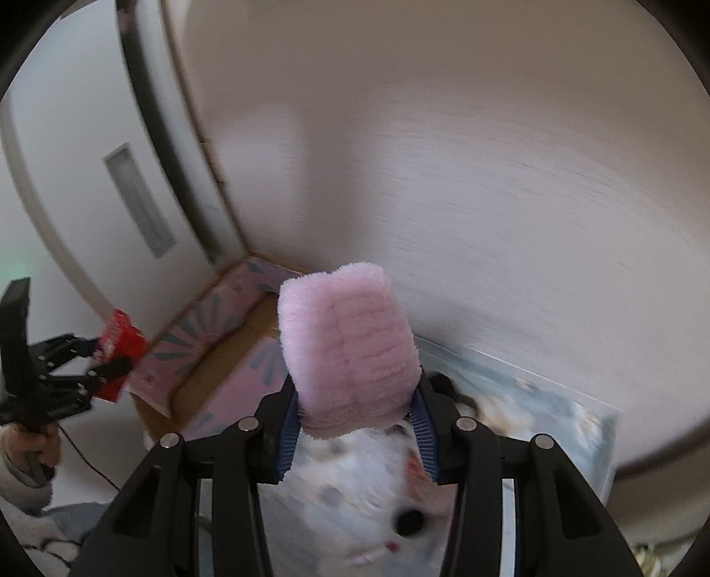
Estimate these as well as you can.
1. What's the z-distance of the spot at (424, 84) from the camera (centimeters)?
Approx. 15.6 cm.
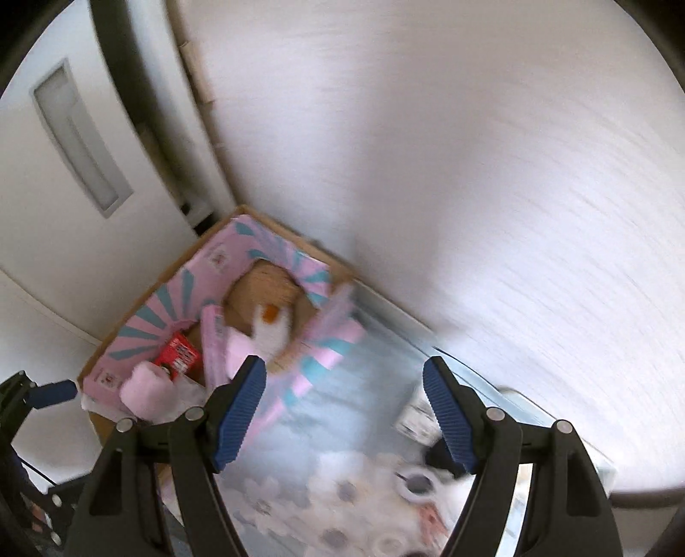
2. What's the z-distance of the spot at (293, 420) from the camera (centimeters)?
Approx. 25.2 cm.
